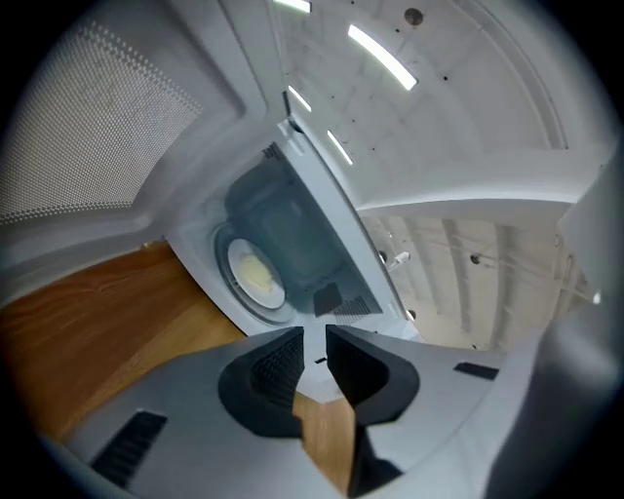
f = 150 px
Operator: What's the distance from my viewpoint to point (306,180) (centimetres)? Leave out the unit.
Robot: 14.6
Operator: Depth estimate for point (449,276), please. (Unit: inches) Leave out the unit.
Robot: 132.8
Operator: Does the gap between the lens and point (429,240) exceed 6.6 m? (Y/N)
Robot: N.
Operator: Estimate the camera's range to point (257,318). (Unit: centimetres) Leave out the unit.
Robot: 23.3
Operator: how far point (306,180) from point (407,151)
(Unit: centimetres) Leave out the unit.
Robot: 379.0
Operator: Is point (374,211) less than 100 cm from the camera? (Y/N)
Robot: N.
